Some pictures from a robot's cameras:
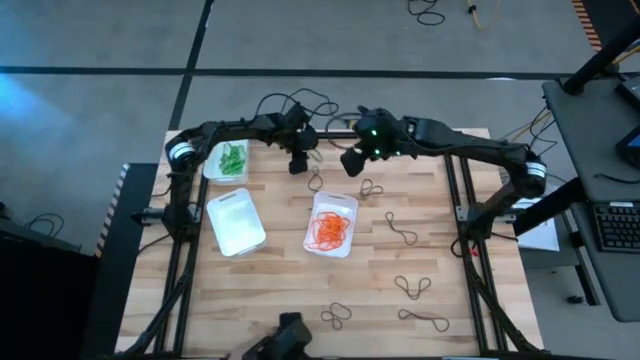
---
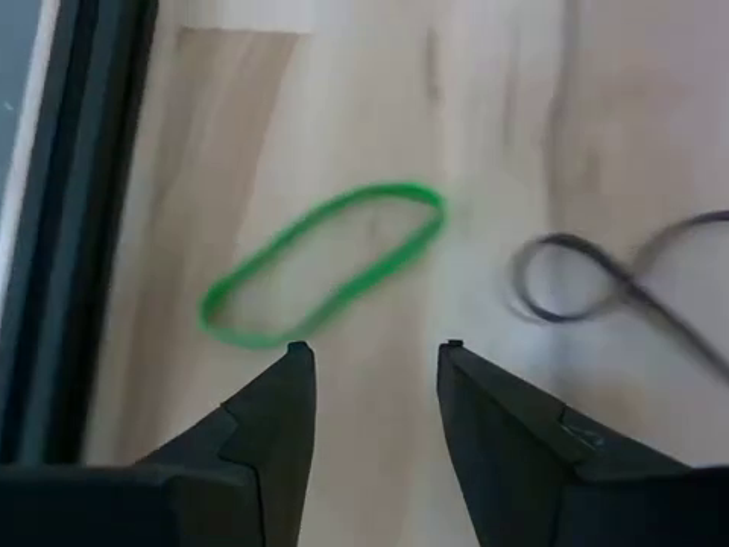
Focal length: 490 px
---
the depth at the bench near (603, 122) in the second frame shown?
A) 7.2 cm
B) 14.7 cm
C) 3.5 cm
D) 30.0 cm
B
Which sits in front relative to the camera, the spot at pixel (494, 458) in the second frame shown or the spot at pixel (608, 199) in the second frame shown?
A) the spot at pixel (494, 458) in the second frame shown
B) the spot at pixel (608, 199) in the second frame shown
A
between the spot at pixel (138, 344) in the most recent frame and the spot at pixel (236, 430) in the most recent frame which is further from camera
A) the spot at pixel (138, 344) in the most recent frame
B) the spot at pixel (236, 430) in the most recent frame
A
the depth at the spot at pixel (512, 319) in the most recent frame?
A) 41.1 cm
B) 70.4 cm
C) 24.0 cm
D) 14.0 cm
D
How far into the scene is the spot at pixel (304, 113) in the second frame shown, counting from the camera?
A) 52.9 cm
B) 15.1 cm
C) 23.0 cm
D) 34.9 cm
B
